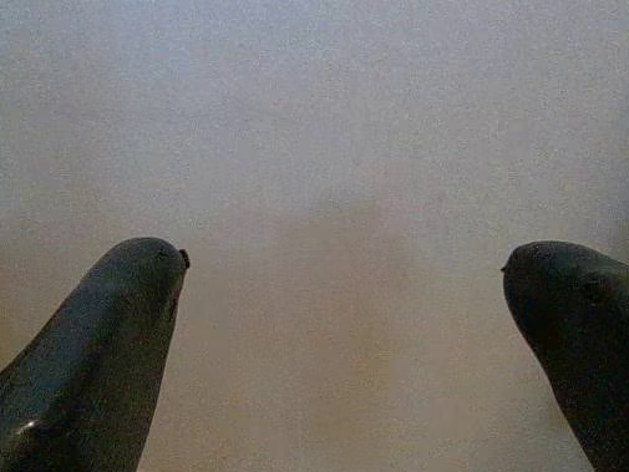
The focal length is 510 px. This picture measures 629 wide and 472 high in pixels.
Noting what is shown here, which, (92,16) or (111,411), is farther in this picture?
(92,16)

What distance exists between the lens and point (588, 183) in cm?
33.1

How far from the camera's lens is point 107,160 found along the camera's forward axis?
1.330 ft

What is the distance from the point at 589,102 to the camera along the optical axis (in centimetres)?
30.0

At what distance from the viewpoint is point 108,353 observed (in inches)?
2.64

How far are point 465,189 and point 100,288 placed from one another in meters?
0.31

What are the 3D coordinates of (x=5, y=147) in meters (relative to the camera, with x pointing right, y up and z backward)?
(-0.262, 0.075, -0.421)

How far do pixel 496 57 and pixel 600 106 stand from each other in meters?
0.07

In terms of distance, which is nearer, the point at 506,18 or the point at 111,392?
the point at 111,392

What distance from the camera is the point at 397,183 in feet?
1.19

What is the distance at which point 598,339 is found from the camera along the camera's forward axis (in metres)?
0.08

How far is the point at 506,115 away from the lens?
31.6 cm

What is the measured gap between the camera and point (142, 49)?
0.34 metres

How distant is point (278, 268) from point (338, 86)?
0.574 feet

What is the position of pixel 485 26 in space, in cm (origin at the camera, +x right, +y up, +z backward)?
(9.8, 12.1, -28.7)

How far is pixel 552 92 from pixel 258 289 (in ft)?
0.94

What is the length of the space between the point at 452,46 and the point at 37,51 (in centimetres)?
29.0

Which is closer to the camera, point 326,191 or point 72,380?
point 72,380

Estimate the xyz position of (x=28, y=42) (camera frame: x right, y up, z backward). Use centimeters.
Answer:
(-20.7, 13.9, -35.5)

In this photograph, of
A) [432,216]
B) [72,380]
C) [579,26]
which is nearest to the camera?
[72,380]

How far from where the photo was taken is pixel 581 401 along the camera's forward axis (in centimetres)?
8.3

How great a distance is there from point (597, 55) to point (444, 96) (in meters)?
0.09

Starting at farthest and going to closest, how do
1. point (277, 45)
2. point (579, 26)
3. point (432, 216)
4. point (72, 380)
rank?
point (432, 216) > point (277, 45) > point (579, 26) > point (72, 380)
